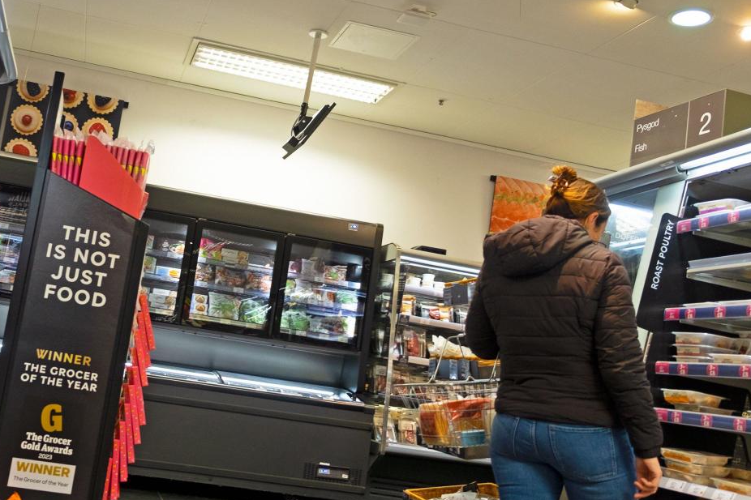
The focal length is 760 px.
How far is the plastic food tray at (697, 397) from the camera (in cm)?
288.5
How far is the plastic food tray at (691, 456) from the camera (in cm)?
278.9
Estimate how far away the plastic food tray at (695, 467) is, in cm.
277.5
